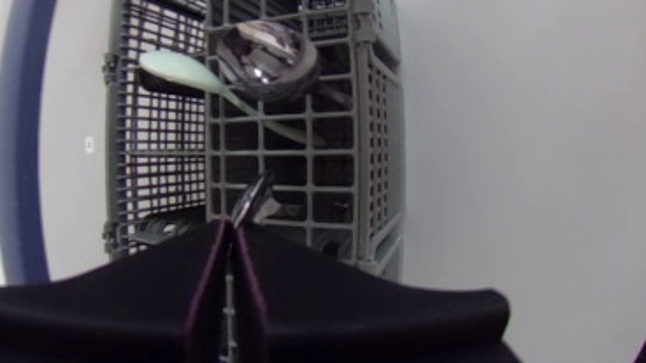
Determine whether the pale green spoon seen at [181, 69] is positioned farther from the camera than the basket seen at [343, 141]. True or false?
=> false
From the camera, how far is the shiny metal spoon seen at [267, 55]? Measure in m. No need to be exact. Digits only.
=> 0.14
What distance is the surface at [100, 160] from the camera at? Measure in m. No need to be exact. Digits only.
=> 0.37
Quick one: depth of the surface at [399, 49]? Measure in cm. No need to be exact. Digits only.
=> 25
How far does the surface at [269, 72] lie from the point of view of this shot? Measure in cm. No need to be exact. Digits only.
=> 15
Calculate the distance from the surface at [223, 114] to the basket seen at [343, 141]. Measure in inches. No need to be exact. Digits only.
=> 2
